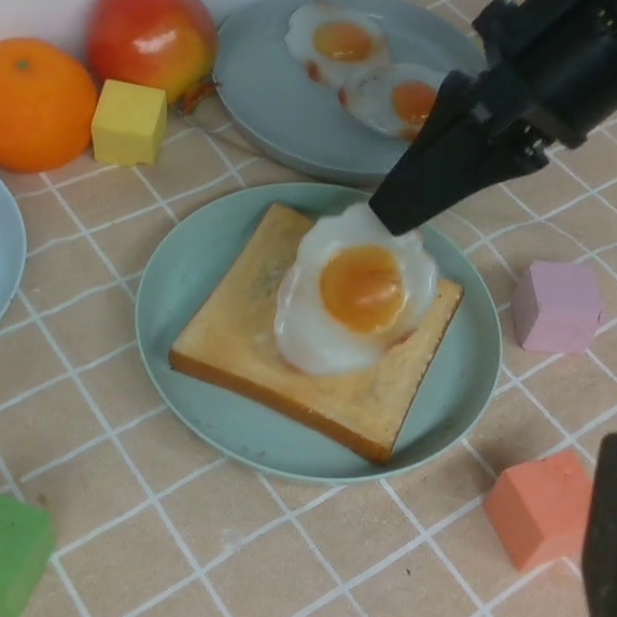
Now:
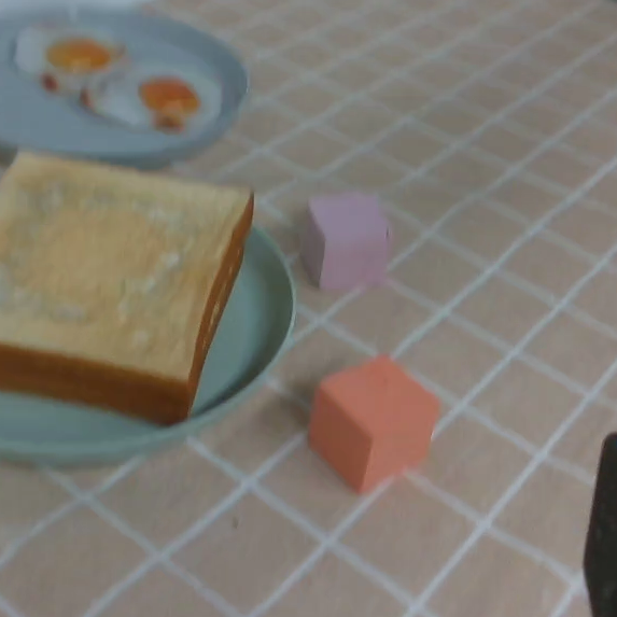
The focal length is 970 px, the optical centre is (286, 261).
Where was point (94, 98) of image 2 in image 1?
[351, 98]
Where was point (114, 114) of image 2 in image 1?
[367, 119]
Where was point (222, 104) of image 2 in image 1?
hidden
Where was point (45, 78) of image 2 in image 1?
[310, 66]
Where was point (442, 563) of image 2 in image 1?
out of view
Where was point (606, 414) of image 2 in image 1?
out of view
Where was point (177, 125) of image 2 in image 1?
hidden
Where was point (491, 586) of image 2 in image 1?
out of view
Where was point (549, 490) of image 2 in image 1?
out of view
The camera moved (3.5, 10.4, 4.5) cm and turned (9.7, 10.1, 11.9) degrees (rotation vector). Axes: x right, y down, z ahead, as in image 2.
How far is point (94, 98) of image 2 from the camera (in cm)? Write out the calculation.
Match in image 1: (351, 98)
Lens distortion: small
Without the rotation = (351, 98) rotated by (-9.7, -10.1, -11.9) degrees = (163, 270)
Parallax in y = 270 − 98 = 172 px
Pixels from centre = 270 − 261 = 9 px
Depth = (focal length × move down − pixels from centre × move ahead) / parallax = (970 × 10.4 − 9 × 4.5) / 172 = (10088 − 40.5) / 172 = 10047.5 / 172 = 58.4 cm
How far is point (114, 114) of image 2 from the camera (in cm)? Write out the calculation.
Match in image 1: (367, 119)
Lens distortion: small
Without the rotation = (367, 119) rotated by (-9.7, -10.1, -11.9) degrees = (183, 288)
Parallax in y = 288 − 114 = 174 px
Pixels from centre = 288 − 261 = 27 px
Depth = (focal length × move down − pixels from centre × move ahead) / parallax = (970 × 10.4 − 27 × 4.5) / 174 = (10088 − 121.5) / 174 = 9966.5 / 174 = 57.3 cm
